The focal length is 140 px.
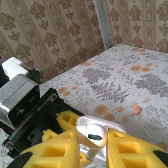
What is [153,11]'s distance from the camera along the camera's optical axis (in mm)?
519

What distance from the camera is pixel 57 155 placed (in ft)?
0.241

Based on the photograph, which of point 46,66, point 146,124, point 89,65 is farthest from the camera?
point 46,66

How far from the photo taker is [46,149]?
6.9cm

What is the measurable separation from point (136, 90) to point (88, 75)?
0.226 m

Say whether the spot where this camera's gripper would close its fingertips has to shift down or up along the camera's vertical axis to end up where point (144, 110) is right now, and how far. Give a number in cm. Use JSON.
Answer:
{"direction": "down", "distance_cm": 3.5}

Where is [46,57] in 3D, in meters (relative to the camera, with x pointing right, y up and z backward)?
(-0.196, 0.135, -0.715)

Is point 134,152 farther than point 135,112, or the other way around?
point 135,112

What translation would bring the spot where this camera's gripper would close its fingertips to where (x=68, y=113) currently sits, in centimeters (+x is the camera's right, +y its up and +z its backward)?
(-2.6, -0.4, -9.0)

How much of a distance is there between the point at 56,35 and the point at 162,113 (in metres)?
0.594

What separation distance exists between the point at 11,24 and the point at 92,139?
0.669 metres

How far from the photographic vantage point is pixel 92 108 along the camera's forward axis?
42.1cm

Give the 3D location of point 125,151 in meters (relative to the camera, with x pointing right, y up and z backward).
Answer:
(0.022, -0.036, -0.071)

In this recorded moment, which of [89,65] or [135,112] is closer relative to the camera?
[135,112]

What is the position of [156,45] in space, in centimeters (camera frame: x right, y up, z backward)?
(32.0, 16.9, -58.0)

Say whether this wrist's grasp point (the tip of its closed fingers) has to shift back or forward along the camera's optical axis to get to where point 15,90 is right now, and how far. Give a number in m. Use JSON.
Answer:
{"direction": "forward", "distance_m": 0.042}

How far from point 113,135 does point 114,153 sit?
1.9 cm

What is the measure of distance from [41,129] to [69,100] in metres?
0.323

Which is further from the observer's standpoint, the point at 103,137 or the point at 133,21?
the point at 133,21

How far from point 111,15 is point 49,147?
2.600ft

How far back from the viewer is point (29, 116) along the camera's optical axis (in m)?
0.180

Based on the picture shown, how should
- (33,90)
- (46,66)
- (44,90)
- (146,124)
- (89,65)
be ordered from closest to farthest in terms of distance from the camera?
(33,90), (146,124), (44,90), (89,65), (46,66)

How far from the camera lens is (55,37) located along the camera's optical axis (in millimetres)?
702

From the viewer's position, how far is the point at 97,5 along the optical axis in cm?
73.2

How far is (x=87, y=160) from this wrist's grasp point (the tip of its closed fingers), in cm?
7.5

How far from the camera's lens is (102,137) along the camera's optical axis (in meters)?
0.080

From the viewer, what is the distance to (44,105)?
0.190m
